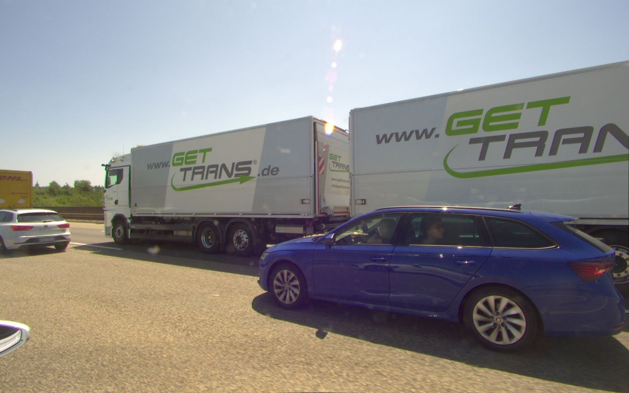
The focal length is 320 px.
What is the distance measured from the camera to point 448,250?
11.8ft

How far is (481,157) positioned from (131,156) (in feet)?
38.4

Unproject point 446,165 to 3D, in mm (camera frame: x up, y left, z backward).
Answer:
(713, -2629, -6419)

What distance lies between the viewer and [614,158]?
5.11 m

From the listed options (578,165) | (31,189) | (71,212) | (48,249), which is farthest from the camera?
(71,212)

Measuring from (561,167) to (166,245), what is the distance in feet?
39.6

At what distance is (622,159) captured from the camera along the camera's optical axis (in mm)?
5052

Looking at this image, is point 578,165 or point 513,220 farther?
point 578,165

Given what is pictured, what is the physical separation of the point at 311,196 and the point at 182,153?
17.0ft

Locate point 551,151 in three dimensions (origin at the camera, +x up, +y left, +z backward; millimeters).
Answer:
(843, -4076, -5531)

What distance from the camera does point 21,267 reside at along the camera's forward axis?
25.9ft

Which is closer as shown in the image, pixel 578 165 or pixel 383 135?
pixel 578 165

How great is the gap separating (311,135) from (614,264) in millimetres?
6373

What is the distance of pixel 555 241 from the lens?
3.16 m

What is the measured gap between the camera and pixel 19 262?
8690 mm

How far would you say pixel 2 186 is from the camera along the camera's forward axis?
2295 cm

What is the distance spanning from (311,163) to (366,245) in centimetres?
447

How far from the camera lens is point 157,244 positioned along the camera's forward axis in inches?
494

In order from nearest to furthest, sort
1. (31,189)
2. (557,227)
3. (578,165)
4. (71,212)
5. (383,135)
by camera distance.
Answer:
(557,227) → (578,165) → (383,135) → (31,189) → (71,212)

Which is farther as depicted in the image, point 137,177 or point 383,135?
point 137,177

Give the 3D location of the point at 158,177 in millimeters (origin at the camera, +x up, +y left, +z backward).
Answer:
(850, 5535, -11377)

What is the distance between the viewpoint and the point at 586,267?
3.00 m

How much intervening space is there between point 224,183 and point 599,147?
28.2ft
